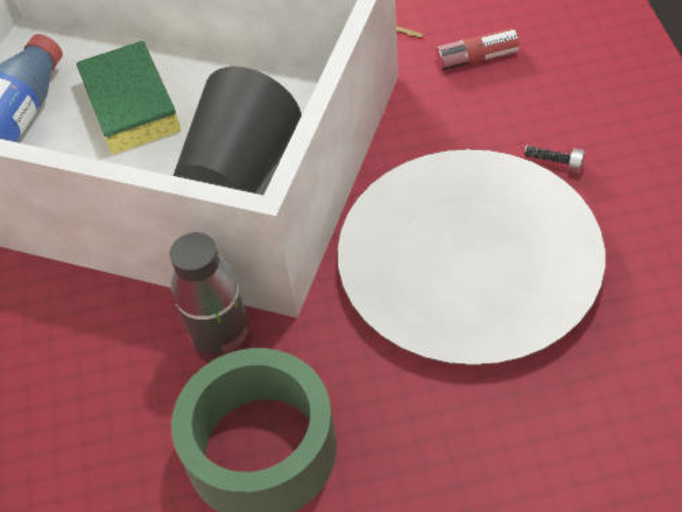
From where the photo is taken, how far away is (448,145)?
32.30 inches

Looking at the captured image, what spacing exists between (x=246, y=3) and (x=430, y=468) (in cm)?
42.5

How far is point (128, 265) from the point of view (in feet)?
2.461

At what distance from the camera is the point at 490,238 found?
755 millimetres

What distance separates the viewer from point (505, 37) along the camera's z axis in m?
0.862

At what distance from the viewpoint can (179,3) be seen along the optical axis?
87.1 centimetres

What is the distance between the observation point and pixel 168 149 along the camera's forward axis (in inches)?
32.97

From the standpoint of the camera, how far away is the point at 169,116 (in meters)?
0.831

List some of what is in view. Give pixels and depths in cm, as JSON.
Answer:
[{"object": "bolt", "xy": [558, 157], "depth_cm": 78.8}, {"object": "bottle", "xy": [208, 298], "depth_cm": 65.0}, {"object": "plate", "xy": [471, 257], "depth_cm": 74.6}]

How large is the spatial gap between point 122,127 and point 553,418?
0.416 metres

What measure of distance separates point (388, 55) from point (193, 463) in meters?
0.382

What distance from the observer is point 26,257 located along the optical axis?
0.785 metres

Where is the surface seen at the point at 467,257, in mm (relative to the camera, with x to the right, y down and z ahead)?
(95, 1, 746)

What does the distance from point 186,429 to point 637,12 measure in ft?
1.842

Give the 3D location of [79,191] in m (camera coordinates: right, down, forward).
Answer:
(-0.179, -0.044, 0.689)
